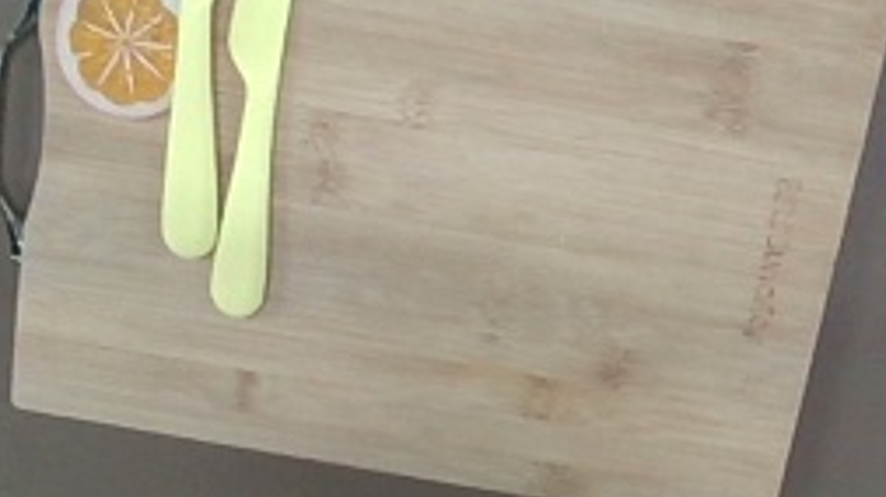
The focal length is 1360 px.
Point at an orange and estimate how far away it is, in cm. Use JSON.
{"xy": [120, 12], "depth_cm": 51.8}
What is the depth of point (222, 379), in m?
0.562
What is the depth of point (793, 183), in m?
0.544
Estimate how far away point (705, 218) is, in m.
0.547
